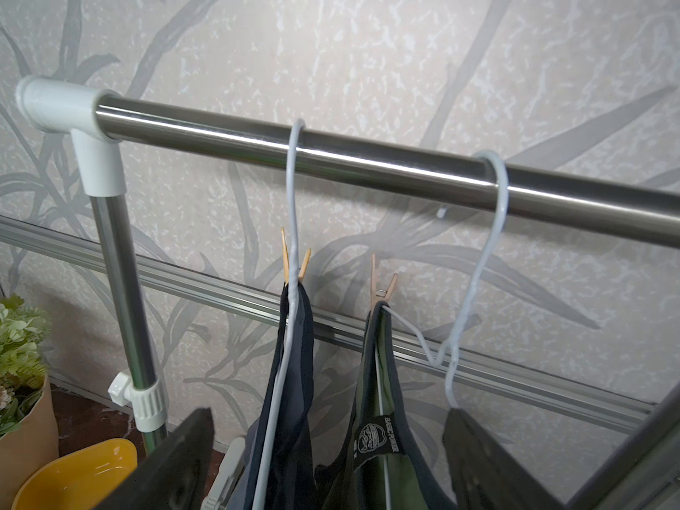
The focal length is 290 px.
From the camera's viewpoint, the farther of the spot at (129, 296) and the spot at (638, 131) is the spot at (638, 131).
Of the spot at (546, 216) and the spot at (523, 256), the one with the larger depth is the spot at (523, 256).
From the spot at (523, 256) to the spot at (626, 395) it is 23.4 cm.
